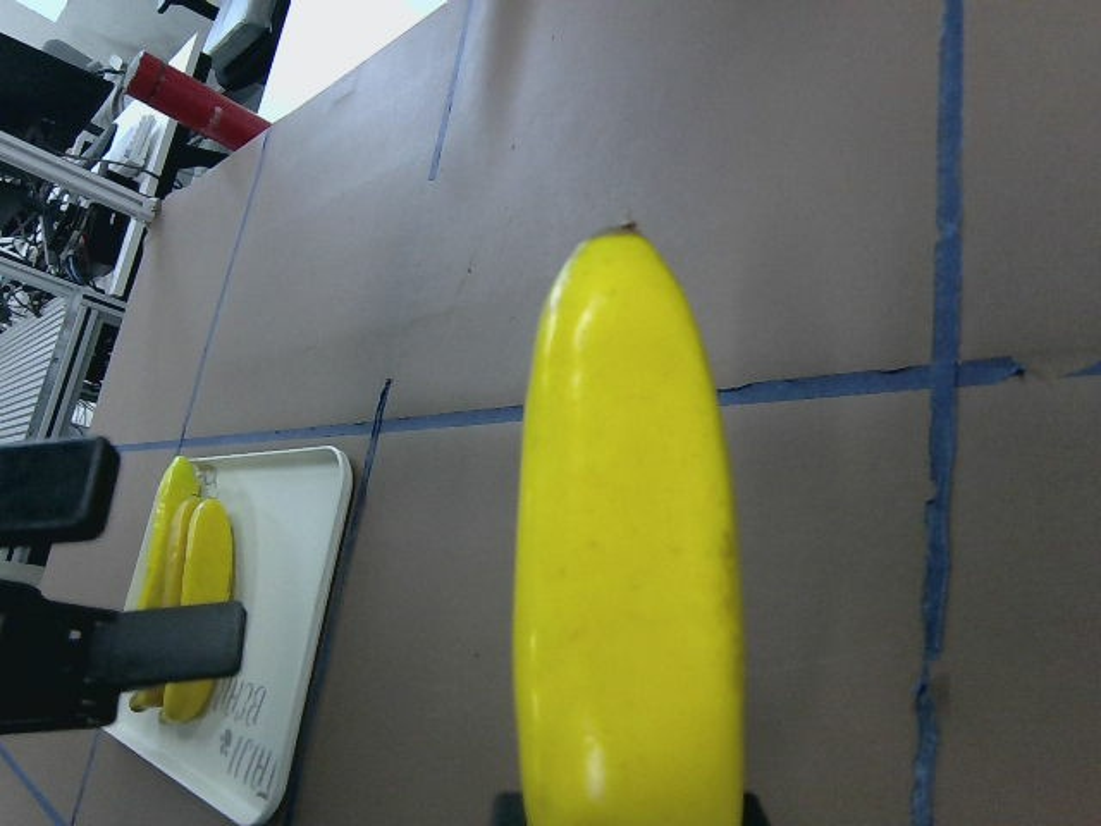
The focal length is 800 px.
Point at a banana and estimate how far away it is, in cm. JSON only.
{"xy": [628, 666], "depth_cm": 12.2}
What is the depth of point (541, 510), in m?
0.137
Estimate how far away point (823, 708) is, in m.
0.299
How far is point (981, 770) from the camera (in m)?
0.257
